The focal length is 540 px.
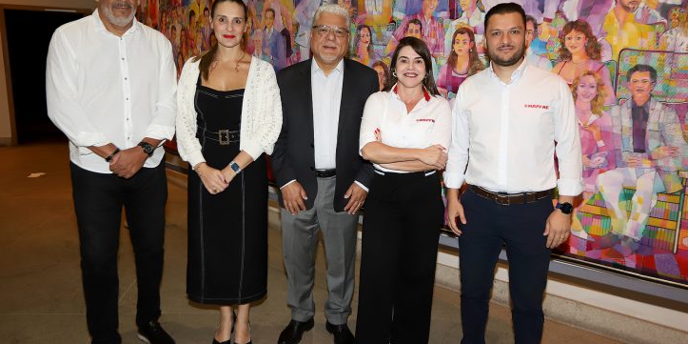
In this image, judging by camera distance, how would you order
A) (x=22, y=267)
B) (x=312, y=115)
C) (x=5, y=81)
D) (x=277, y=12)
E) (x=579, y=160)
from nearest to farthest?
1. (x=579, y=160)
2. (x=312, y=115)
3. (x=22, y=267)
4. (x=277, y=12)
5. (x=5, y=81)

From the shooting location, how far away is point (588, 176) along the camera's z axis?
328 cm

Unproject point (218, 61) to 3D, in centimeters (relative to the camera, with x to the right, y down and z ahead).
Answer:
(-65, -57, 279)

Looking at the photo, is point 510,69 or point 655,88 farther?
point 655,88

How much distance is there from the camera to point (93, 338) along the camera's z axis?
2.95 m

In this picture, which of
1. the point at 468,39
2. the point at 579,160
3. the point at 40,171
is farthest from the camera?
the point at 40,171

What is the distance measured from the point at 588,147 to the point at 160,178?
2.51 meters

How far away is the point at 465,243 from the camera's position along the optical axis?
2.67 meters

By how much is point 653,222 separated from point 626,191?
0.22 m

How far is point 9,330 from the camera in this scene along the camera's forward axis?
3309mm

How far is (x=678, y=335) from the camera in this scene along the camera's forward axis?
10.2 ft

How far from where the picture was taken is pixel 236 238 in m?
2.87

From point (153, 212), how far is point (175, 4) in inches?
214

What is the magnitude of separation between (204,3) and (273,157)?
4534 millimetres

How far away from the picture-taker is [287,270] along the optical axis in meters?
3.17

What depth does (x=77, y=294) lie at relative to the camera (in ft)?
12.6

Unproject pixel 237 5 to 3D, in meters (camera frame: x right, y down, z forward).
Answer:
(-0.52, -0.82, 2.65)

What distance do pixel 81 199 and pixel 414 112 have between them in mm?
1745

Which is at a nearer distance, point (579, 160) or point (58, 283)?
point (579, 160)

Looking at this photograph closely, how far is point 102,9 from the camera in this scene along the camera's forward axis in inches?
107

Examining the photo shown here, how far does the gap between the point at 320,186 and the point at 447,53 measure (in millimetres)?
1468

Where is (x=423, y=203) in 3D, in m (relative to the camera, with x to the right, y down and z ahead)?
(0.39, 0.15, 2.62)

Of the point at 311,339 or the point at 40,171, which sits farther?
the point at 40,171
